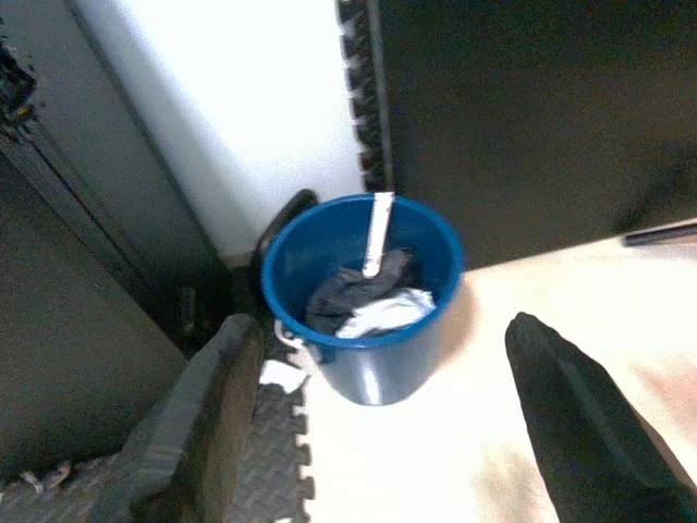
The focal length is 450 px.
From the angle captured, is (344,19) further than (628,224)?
No

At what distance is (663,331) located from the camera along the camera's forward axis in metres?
0.810

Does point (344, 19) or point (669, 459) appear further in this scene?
point (344, 19)

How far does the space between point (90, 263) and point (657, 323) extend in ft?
3.060

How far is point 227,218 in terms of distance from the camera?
3.207 feet

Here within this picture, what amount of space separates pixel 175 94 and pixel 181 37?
9.7 centimetres

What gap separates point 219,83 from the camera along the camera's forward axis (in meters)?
0.761

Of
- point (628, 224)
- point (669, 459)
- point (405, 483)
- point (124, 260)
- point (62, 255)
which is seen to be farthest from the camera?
point (628, 224)

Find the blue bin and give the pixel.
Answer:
(366, 293)

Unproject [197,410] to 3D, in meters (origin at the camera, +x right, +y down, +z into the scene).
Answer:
(-0.025, 0.024, 0.070)

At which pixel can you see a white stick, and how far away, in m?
(377, 231), 0.768 m

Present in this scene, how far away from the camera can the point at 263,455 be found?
2.556ft

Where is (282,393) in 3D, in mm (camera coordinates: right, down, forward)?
(-135, 263, 866)

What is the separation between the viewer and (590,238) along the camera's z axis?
0.925m

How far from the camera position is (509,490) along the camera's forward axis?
689 mm

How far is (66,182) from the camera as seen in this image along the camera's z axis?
1.433 feet

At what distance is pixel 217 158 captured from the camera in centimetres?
86.9

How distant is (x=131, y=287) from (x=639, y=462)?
21.53 inches

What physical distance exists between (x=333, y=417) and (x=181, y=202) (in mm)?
486
